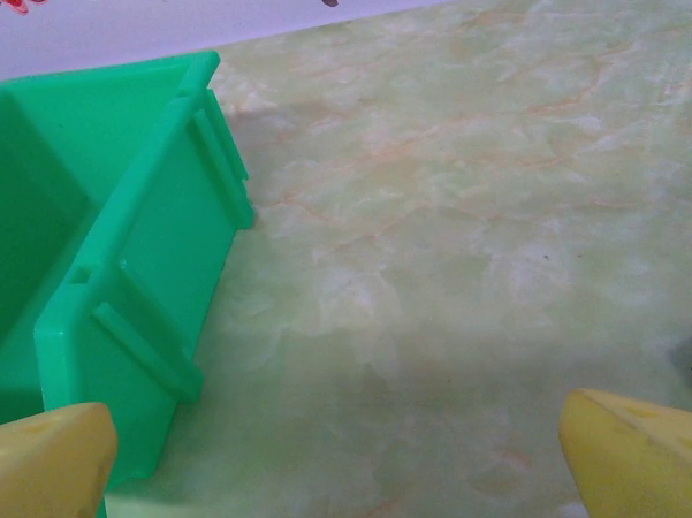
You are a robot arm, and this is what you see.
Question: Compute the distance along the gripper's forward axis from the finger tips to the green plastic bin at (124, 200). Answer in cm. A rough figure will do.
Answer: 6

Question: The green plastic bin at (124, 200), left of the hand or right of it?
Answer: left

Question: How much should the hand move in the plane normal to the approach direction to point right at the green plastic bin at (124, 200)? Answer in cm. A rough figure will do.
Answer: left by 6, up by 3

